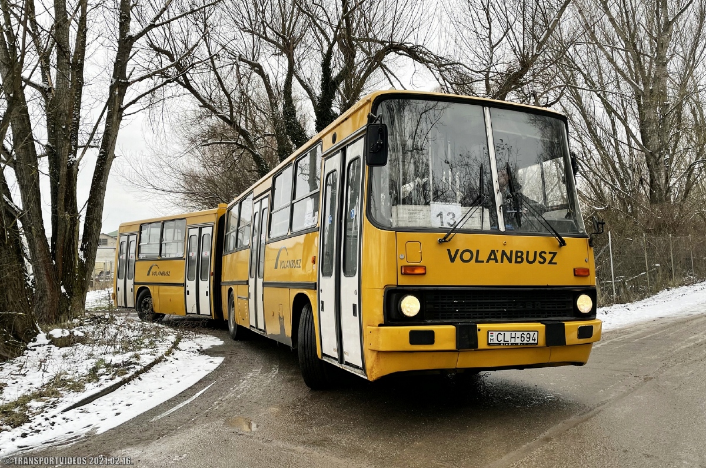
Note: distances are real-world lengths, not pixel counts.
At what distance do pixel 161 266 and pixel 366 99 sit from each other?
11.9 meters

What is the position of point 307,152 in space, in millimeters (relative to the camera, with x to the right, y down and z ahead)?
(-576, -1046, 7559)

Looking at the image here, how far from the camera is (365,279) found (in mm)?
5164

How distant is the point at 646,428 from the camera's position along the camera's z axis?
4605 mm

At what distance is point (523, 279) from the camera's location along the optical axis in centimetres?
521

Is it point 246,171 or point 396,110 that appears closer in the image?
point 396,110

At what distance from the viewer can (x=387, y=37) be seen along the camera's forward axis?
17.8m

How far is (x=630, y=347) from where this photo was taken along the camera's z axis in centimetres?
898

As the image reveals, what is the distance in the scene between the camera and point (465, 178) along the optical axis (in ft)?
17.6

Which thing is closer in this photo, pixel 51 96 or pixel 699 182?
pixel 51 96

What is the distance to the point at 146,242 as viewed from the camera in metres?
16.8

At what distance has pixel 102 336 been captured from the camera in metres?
10.2

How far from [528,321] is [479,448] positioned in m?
1.29

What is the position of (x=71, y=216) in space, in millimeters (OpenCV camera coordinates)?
(-5401, -327, 11336)

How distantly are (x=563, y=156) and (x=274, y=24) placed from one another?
14.4m

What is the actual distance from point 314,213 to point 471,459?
3563 millimetres

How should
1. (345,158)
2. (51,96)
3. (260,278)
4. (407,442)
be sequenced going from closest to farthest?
(407,442) → (345,158) → (260,278) → (51,96)

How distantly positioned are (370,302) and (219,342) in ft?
24.9

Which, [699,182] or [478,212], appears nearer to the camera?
[478,212]

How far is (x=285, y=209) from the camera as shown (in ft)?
27.3

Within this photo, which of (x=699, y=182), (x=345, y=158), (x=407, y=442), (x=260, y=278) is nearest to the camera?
(x=407, y=442)

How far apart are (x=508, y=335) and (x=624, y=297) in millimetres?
13454

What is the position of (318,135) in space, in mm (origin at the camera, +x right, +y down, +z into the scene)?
(-416, -1188, 7145)
